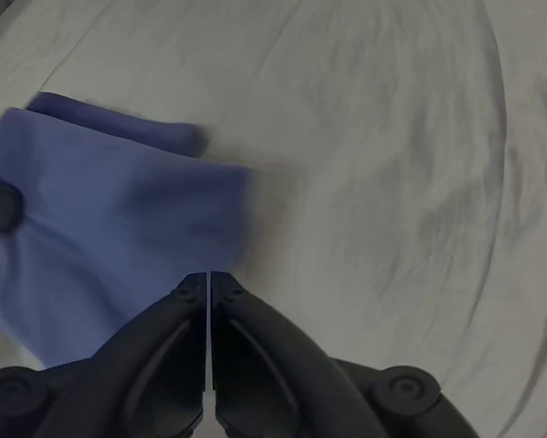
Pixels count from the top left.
Is it the point at (89, 113) or the point at (85, 275) that's closer to the camera?
point at (85, 275)
distance camera the point at (377, 305)
Give it in millimeters. Just the number.
162
In terms of depth, which comes first from the camera: the point at (194, 203) or the point at (327, 156)?
point at (194, 203)
does the camera sit more than 79 millimeters from the point at (198, 178)
(yes/no)
Yes
The point at (195, 347) is how far from the camera in millimeters? Just the number.
82
how far away is the point at (85, 275) from the point at (194, 203)
Give it in millimeters. Just the number.
99
